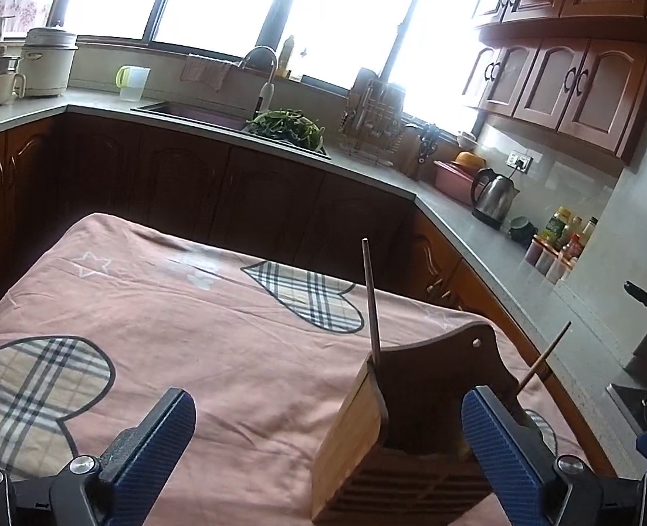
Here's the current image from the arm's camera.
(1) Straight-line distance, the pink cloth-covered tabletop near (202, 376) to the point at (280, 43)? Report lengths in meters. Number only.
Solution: 1.861
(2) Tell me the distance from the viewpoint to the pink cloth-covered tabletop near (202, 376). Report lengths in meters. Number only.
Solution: 0.339
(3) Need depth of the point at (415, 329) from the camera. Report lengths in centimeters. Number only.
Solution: 56.9
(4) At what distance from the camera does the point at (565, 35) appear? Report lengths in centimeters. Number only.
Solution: 94.7
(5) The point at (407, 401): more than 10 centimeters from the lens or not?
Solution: yes
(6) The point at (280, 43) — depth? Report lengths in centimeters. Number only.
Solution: 167.7
